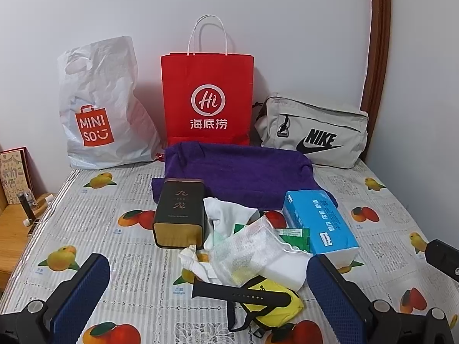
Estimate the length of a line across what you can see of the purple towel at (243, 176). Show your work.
Real size ≈ 34.8 cm
Edge pixels: (165, 168), (318, 184)
Size in pixels = √((318 − 165)² + (184 − 168)²) = 154 px
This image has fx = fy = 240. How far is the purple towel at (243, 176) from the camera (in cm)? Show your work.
Depth = focal length × real size ÷ size in pixels = 240 × 34.8 ÷ 154 = 54.2 cm
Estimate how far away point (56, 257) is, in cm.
34.6
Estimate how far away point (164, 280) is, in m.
0.33
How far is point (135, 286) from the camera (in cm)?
31.8
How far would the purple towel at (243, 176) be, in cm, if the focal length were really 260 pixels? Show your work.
Depth = focal length × real size ÷ size in pixels = 260 × 34.8 ÷ 154 = 58.8 cm
